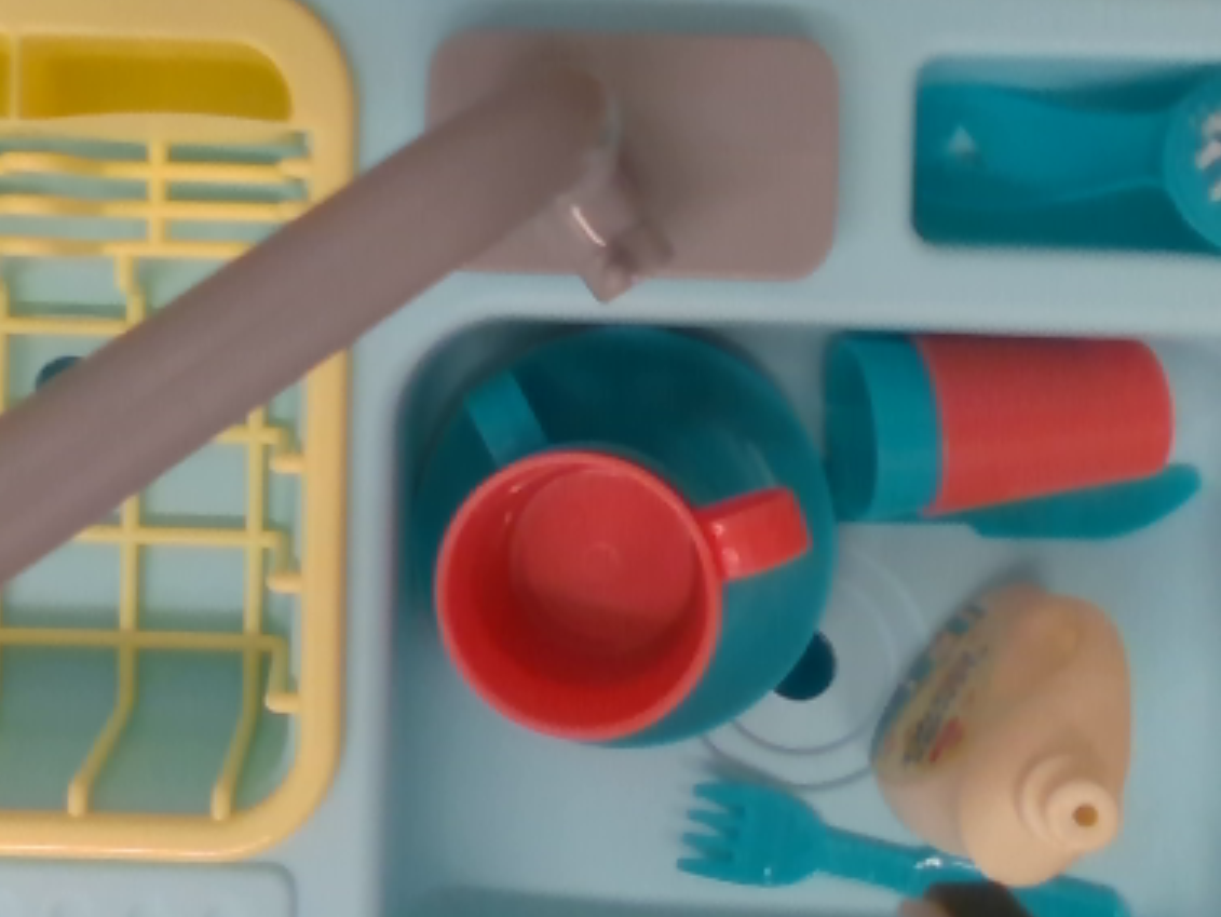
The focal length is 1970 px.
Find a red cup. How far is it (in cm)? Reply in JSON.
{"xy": [581, 575], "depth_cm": 43.7}
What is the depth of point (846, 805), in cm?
47.0
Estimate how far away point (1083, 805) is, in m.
0.380
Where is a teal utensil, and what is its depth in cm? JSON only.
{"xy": [762, 837], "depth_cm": 46.6}
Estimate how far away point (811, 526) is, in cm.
45.5
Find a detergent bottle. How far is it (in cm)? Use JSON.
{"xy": [1005, 730], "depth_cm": 40.0}
